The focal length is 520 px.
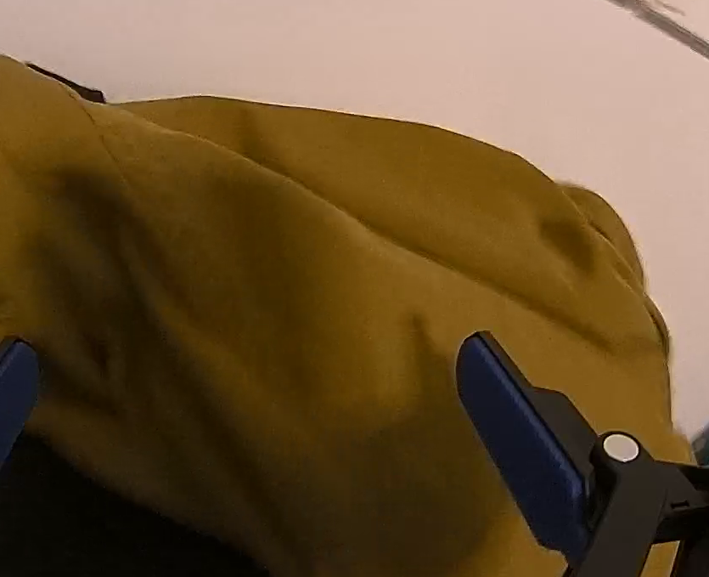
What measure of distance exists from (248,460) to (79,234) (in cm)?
7.4

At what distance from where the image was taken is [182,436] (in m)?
0.125

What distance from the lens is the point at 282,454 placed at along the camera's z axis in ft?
0.403

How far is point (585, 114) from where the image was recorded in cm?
17.7

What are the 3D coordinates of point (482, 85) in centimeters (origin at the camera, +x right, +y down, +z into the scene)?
(4.7, -6.8, 17.1)

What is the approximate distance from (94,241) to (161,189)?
2.4 cm

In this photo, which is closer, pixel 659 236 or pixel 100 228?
pixel 100 228

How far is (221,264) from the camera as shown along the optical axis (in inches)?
4.95

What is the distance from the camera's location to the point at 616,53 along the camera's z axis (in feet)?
0.539

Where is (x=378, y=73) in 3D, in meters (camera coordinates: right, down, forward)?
(0.010, -0.072, 0.169)

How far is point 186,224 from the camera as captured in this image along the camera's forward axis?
124 millimetres

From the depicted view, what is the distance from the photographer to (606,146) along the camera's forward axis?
0.184 m

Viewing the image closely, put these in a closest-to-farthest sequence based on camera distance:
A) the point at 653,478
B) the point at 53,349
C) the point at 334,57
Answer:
the point at 653,478, the point at 53,349, the point at 334,57

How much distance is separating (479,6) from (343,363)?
4.83 inches

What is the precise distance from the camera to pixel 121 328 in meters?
0.127

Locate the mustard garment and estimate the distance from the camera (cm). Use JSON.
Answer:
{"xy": [242, 293], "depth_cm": 12.6}

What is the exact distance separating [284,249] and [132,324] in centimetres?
4.4

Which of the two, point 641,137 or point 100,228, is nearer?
point 100,228

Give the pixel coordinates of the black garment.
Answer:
(122, 554)
